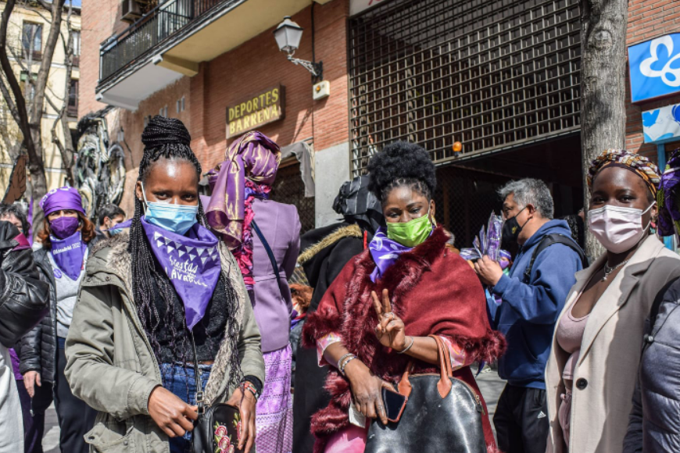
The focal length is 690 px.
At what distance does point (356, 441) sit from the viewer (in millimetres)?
2689

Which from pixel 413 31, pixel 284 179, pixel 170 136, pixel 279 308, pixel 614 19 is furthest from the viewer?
pixel 284 179

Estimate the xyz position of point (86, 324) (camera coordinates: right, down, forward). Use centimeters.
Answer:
(-82, 32, 216)

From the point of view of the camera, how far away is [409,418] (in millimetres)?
2512

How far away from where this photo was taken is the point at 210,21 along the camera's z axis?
1441 centimetres

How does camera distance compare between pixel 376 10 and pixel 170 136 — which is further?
pixel 376 10

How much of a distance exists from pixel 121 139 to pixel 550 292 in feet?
57.9

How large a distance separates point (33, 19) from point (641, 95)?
36144 millimetres

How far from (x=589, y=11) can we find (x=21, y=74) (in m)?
26.3

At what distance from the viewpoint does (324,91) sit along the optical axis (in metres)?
13.0

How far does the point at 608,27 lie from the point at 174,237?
396cm

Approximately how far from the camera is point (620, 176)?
2.81 m

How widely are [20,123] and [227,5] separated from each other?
4.75 m

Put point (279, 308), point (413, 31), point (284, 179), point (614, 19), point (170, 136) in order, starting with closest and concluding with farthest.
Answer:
point (170, 136) < point (279, 308) < point (614, 19) < point (413, 31) < point (284, 179)

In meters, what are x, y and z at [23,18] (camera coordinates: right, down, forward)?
(-16.21, -10.64, 34.76)

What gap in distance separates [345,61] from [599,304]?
10777 mm

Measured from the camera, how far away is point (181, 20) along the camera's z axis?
16.7 meters

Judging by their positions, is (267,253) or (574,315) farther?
(267,253)

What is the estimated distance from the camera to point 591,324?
2.52m

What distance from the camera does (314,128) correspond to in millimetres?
13313

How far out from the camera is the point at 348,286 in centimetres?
295

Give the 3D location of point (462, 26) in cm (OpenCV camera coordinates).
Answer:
(188, -310, 1096)

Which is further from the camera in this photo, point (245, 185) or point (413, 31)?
point (413, 31)
